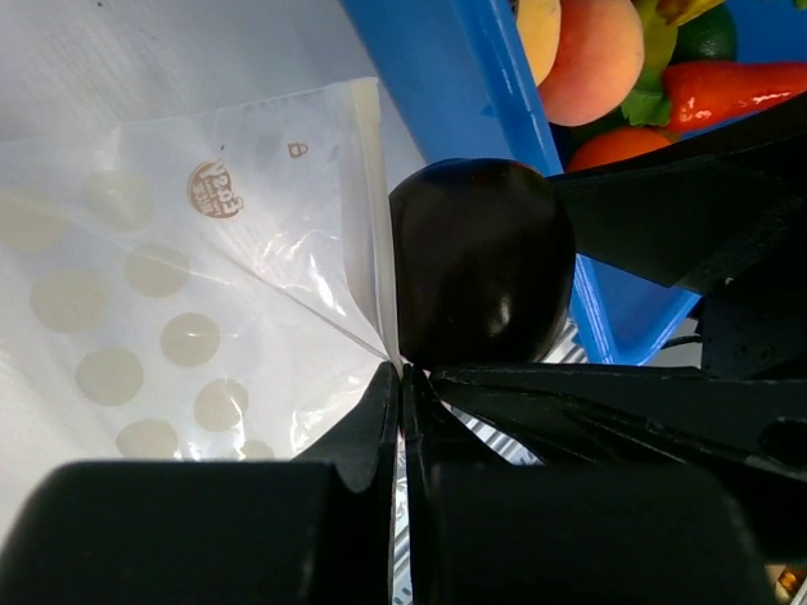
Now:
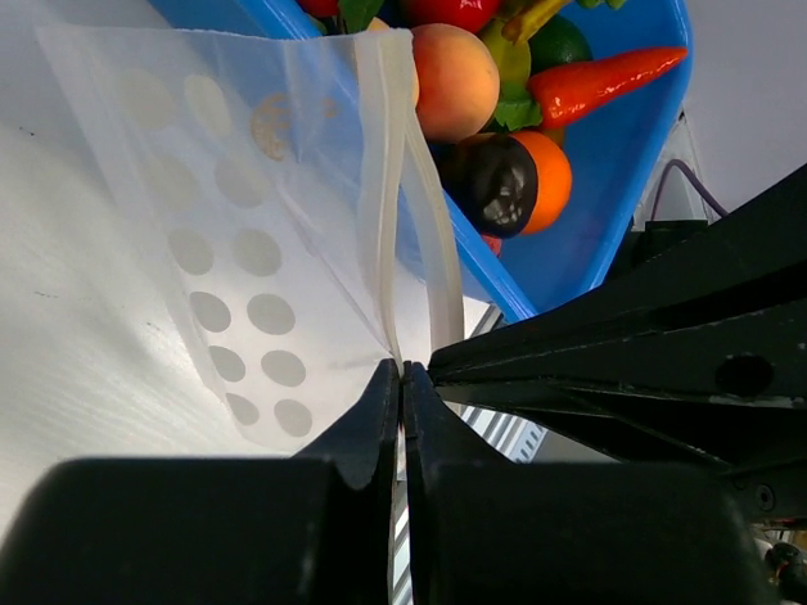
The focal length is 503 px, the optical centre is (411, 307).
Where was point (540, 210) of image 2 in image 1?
hidden
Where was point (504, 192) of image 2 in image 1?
hidden
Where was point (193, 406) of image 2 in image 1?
[220, 349]
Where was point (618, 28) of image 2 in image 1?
[780, 31]
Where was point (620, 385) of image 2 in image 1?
on the gripper
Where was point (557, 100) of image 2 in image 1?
[691, 101]
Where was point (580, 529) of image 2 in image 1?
on the gripper
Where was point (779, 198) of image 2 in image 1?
moved
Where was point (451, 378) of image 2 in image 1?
moved
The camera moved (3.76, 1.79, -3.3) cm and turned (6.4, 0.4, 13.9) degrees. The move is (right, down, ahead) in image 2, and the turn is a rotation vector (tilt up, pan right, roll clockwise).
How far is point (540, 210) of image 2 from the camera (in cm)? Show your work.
Match in image 1: hidden, so can't triangulate
Depth by eye ≈ 35.5 cm
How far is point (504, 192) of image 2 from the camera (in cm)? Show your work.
Match in image 1: hidden, so can't triangulate
Depth by eye ≈ 29.7 cm
